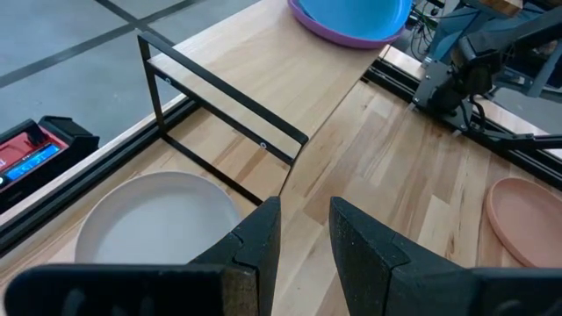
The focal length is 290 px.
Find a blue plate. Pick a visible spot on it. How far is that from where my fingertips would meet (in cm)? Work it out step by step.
Where the fingertips would meet: pixel (309, 210), depth ≈ 11.0 cm
Blue plate: pixel (363, 18), depth ≈ 42.4 cm
Ahead = object depth - fingertip depth = 42.4 - 11.0 = 31.4 cm
Right of the fingertips ≈ 11.2 cm
Down from the fingertips ≈ -23.1 cm
Distance = √(ahead² + right² + down²) = √(31.4² + 11.2² + (-23.1)²) = 40.6 cm
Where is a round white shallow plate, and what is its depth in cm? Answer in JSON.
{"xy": [167, 214], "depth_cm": 36.7}
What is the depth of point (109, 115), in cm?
145.9
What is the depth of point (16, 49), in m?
1.579
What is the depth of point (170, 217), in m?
0.367
